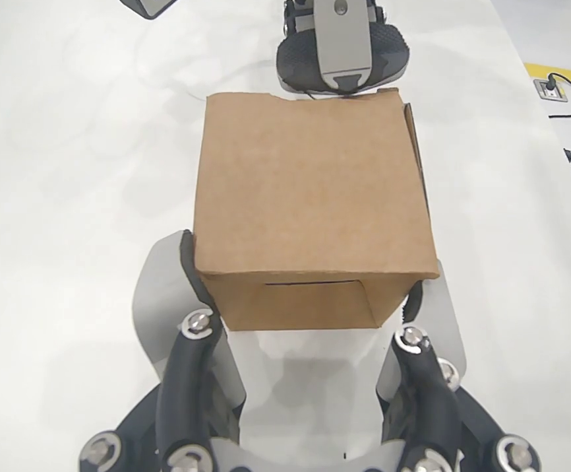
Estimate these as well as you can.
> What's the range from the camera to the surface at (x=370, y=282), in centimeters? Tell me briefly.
The surface at (x=370, y=282) is at a depth of 10.5 cm.
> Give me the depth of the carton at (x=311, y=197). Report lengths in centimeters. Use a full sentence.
Judging by eye, the carton at (x=311, y=197) is 11.4 cm from the camera.
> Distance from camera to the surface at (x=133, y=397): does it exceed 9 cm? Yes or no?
yes
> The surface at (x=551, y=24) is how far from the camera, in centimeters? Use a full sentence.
Looking through the camera, the surface at (x=551, y=24) is about 149.4 cm away.
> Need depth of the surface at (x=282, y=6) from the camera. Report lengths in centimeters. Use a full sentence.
Looking through the camera, the surface at (x=282, y=6) is about 34.2 cm away.
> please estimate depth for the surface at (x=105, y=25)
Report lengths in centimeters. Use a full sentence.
The surface at (x=105, y=25) lies at roughly 31.8 cm from the camera.
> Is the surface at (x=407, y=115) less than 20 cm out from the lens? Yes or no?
yes
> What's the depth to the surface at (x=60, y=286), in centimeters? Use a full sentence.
The range from the camera to the surface at (x=60, y=286) is 17.9 cm.
